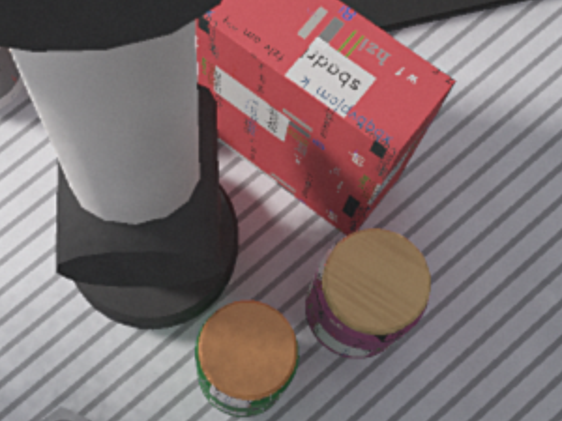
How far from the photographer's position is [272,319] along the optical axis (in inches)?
25.16

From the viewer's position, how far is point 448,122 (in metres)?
0.822

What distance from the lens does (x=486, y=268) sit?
31.09 inches

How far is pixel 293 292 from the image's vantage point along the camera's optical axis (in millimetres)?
774

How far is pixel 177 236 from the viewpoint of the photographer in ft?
1.872

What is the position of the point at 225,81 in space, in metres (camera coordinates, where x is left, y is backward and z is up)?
(0.038, -0.680, 0.089)

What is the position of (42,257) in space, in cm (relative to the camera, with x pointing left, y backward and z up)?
(18.9, -76.8, -3.8)

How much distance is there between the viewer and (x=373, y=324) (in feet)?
2.150

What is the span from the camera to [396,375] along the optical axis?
2.500ft

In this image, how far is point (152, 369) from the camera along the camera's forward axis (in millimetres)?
750

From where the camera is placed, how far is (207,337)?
633 mm
